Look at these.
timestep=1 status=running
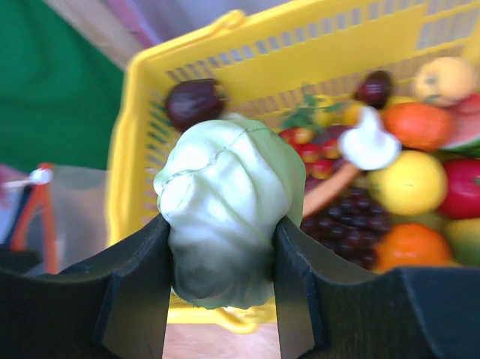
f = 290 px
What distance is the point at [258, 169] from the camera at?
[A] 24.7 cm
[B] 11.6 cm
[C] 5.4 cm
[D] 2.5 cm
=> [B] 11.6 cm
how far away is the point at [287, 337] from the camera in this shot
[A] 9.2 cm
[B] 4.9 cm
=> [A] 9.2 cm
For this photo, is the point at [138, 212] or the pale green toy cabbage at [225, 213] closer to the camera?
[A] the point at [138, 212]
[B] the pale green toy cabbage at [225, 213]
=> [B] the pale green toy cabbage at [225, 213]
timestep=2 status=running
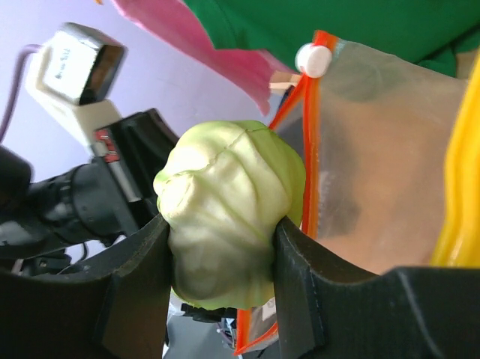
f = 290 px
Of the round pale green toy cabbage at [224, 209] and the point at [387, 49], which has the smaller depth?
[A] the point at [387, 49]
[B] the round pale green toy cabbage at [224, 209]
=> [B] the round pale green toy cabbage at [224, 209]
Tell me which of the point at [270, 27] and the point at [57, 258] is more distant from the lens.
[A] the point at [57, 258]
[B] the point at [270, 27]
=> [A] the point at [57, 258]
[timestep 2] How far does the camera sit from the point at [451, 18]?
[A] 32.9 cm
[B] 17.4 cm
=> [A] 32.9 cm
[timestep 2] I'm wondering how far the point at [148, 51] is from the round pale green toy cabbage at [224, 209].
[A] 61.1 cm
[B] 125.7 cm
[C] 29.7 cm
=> [A] 61.1 cm
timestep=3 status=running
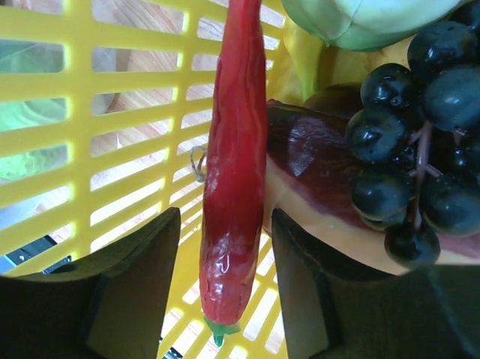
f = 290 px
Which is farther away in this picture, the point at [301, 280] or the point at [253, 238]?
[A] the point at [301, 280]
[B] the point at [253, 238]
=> [B] the point at [253, 238]
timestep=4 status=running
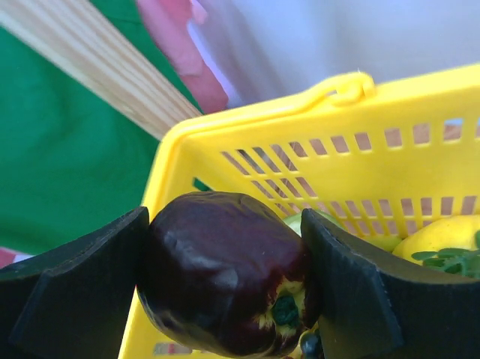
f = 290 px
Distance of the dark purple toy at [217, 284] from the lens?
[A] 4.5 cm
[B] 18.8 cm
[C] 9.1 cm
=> [C] 9.1 cm
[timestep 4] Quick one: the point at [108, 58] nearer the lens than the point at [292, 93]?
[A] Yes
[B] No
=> [A] Yes
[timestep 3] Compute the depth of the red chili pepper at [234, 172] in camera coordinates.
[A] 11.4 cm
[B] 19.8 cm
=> [A] 11.4 cm
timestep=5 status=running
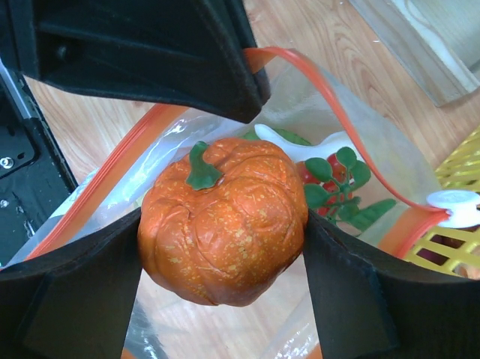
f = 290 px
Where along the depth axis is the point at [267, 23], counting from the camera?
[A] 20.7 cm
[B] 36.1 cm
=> [B] 36.1 cm
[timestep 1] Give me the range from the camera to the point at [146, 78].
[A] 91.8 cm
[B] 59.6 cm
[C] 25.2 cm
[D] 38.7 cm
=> [D] 38.7 cm
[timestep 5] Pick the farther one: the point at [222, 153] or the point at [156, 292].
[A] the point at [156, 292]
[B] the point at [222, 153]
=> [A] the point at [156, 292]
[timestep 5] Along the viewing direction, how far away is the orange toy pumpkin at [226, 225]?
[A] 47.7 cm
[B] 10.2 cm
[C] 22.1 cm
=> [B] 10.2 cm
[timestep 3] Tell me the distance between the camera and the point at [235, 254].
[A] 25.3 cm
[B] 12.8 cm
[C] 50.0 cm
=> [B] 12.8 cm
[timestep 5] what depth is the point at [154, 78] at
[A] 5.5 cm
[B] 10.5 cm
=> [B] 10.5 cm
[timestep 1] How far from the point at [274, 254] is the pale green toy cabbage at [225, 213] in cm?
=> 2.8 cm
